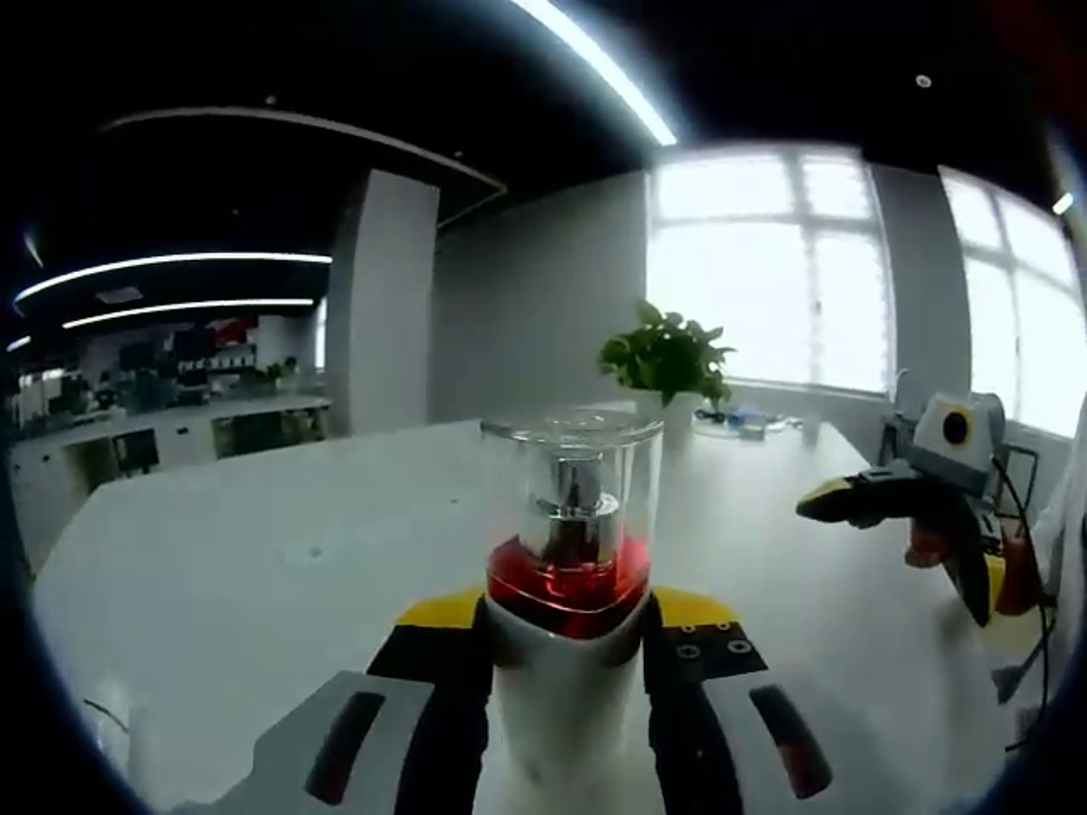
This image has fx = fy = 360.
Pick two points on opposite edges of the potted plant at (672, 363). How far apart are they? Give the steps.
Actual span ~ 29.6 cm
Endpoints: (633, 330), (719, 403)
Span in the image = sqrt((719 - 633)**2 + (403 - 330)**2) = 113 px
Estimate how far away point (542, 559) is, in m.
0.086
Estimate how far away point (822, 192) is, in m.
1.523
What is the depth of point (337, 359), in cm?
232.7
